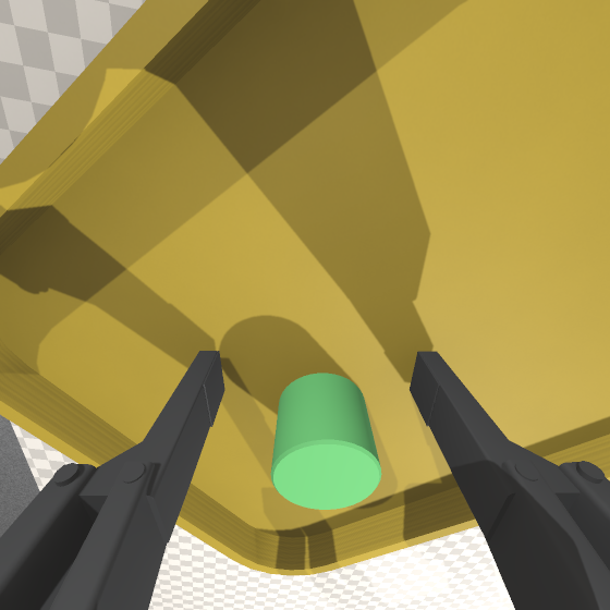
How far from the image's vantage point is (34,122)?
0.08 m

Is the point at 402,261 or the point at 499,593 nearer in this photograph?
the point at 402,261

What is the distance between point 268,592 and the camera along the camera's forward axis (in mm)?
226

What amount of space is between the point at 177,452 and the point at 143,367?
5.9cm

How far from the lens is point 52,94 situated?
81 millimetres

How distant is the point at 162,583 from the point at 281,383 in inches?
8.88

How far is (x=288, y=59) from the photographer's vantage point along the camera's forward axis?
0.246 feet

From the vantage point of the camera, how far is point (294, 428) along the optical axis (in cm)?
10.0

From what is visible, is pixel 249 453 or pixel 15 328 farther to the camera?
pixel 249 453

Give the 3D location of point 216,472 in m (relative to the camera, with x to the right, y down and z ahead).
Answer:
(-0.047, 0.089, 0.153)

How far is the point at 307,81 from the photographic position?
77 mm

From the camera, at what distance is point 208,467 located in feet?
0.50

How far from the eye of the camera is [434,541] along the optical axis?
0.623 feet

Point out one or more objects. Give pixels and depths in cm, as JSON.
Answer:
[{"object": "cylinder", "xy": [324, 443], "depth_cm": 9.2}, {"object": "tray", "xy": [317, 246], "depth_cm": 9.7}]

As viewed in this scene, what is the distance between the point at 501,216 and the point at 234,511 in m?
0.20

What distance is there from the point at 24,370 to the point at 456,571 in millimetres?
295

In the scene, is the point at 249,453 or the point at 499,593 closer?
the point at 249,453

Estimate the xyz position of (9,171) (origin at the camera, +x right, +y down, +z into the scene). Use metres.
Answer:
(-0.075, -0.034, 0.073)
